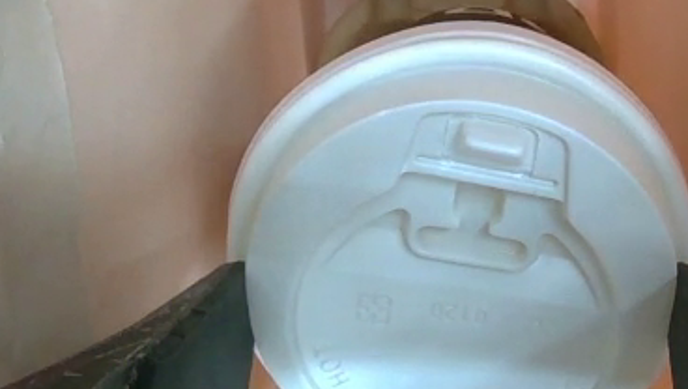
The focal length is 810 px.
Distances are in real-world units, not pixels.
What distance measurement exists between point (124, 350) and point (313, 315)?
45 mm

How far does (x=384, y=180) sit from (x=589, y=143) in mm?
33

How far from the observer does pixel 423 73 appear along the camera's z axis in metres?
0.127

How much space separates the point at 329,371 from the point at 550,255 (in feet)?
0.151

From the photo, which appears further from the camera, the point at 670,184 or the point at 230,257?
the point at 230,257

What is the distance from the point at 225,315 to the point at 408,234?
31 millimetres

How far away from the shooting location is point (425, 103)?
0.123 metres

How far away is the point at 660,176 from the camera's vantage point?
125 mm

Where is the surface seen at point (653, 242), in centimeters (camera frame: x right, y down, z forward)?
(5.1, 0.8, 12.7)

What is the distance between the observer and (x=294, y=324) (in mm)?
147

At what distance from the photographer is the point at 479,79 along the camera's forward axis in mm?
124

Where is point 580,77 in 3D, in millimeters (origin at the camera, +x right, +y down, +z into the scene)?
(37, -18, 122)

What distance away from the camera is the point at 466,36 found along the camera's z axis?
125 mm

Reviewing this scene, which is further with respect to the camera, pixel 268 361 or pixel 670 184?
pixel 268 361

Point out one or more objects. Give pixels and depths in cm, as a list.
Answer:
- takeout coffee [457, 273]: 13.7 cm

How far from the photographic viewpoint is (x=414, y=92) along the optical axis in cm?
12.5

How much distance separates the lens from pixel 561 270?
0.133 metres
